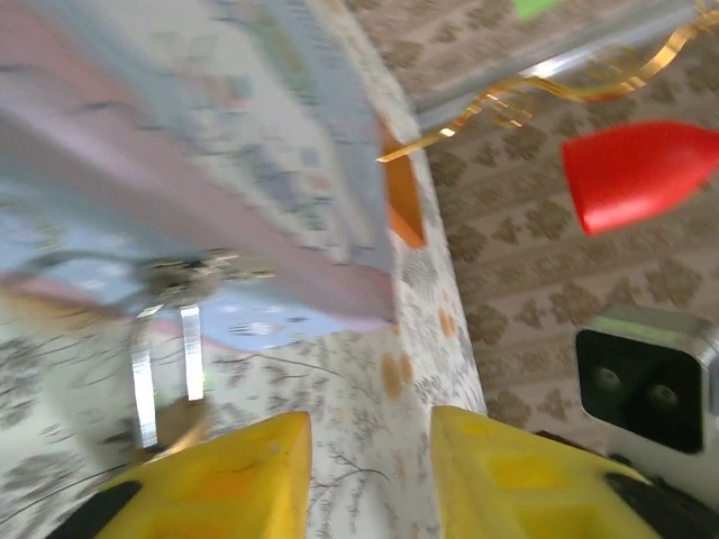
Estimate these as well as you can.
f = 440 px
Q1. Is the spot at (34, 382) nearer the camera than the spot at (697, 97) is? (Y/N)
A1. Y.

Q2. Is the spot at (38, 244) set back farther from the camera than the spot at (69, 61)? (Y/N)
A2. Y.

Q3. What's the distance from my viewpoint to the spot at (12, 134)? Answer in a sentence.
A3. The spot at (12, 134) is at a depth of 2.6in.

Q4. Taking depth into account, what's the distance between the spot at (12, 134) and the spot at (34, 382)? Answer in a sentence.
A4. The straight-line distance between the spot at (12, 134) and the spot at (34, 382) is 3.3in.

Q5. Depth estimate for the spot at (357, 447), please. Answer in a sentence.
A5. From the lens, the spot at (357, 447) is about 10.8in away.

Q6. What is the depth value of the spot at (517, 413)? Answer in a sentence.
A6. The scene depth at the spot at (517, 413) is 26.6in.

